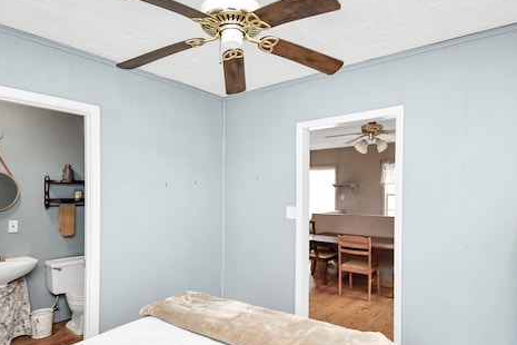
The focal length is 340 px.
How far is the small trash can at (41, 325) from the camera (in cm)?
319.7
